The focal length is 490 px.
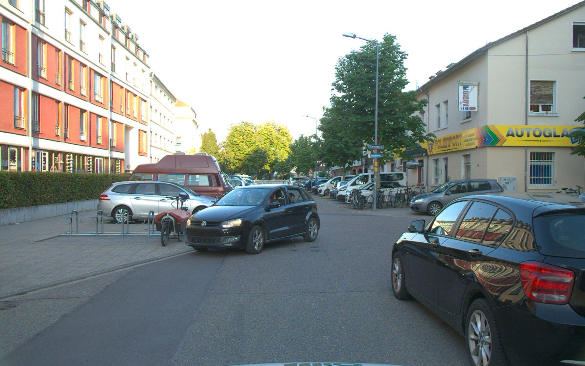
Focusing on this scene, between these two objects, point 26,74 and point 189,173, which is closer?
point 189,173

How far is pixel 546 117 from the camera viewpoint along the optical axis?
2540cm

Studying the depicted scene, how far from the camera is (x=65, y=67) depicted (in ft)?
118

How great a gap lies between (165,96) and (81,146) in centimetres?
3481

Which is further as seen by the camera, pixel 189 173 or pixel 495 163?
pixel 495 163

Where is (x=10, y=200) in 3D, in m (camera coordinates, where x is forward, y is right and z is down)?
(16.28, -9.49, 0.66)

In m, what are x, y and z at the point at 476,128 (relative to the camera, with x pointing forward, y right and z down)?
(26.45, 9.65, -2.62)

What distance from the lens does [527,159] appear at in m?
25.3

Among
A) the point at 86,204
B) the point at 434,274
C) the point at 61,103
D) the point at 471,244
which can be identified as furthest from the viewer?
the point at 61,103

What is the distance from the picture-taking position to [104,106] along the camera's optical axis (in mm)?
44530

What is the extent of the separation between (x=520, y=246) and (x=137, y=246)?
948 cm

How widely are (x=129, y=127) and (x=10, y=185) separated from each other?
3789 cm

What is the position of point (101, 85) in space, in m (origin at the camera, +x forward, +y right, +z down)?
(44.27, -17.62, -8.12)

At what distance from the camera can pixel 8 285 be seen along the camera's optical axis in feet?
25.0

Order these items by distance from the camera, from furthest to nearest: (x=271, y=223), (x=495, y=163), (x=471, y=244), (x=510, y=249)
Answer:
(x=495, y=163) → (x=271, y=223) → (x=471, y=244) → (x=510, y=249)

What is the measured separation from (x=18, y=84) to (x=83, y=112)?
35.0ft

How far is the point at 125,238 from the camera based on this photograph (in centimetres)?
1302

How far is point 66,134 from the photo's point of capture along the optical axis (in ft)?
121

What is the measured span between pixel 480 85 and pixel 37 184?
21529 millimetres

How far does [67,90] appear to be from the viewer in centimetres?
3661

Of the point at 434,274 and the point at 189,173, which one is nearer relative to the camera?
the point at 434,274

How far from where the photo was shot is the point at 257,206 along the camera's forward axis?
10.8 m

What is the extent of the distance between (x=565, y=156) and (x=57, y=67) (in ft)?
110
